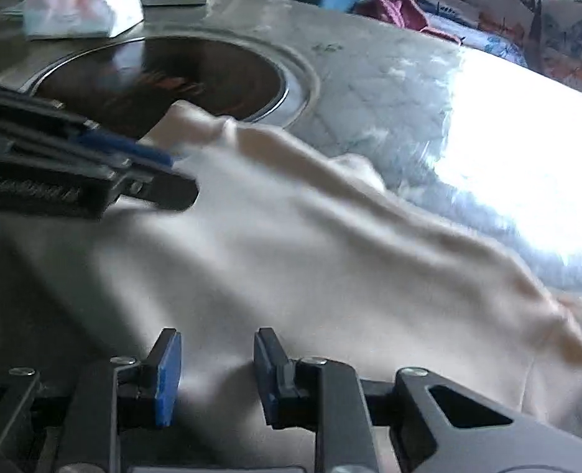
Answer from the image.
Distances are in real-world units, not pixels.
Could you work out the distance between the point at x=68, y=229 and the point at x=33, y=242?

about 2.0 cm

Could you work out the distance between the point at x=551, y=125 and the point at x=540, y=168?

about 10.6 cm

Could you work out the distance between the point at x=230, y=28 and the point at x=324, y=263?

about 40.4 cm

Can you tell me whether the point at x=68, y=229 or the point at x=551, y=125 is closer to the camera?

the point at x=68, y=229

Where along the depth axis is the point at x=531, y=299, counting from the camera?

about 19.8 cm

How far from the camera would you say the point at x=33, y=242 is?

about 20.1 cm

Identify the one closer to the camera: the point at x=230, y=28 or the point at x=324, y=263.

the point at x=324, y=263

From this vantage point, how far off is the point at x=540, y=168?

about 34.9 cm

